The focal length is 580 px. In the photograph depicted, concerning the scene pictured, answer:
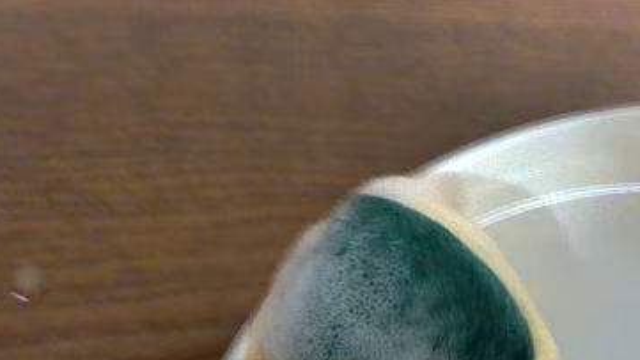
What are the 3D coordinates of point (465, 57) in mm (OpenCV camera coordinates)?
(46, -39, 185)

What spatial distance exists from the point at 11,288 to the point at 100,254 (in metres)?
0.021

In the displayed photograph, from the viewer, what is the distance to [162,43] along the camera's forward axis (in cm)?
16.8

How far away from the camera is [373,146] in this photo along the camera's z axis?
6.55 inches

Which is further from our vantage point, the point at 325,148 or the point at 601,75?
the point at 601,75

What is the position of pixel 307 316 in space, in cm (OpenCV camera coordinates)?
(-0.2, 1.9, 8.0)

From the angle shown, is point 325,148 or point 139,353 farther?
point 325,148

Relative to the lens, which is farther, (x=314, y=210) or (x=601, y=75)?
(x=601, y=75)

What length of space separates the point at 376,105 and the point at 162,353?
0.299 ft

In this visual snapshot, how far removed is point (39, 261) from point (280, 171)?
64 mm

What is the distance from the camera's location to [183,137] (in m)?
0.158

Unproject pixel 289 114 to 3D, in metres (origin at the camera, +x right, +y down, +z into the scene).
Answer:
(-0.009, -0.019, 0.166)

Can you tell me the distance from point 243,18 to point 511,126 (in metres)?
0.088

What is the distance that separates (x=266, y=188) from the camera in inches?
6.14

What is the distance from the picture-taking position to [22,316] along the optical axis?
0.437ft

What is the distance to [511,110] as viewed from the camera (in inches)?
7.08

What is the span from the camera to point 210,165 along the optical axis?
0.156m

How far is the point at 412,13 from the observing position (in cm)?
18.8

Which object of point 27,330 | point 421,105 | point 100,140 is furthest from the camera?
point 421,105

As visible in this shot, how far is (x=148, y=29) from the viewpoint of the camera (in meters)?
0.169

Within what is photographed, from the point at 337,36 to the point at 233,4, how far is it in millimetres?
33

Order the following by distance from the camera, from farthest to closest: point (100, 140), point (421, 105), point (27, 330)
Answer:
point (421, 105) → point (100, 140) → point (27, 330)

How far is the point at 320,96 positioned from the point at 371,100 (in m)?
0.016
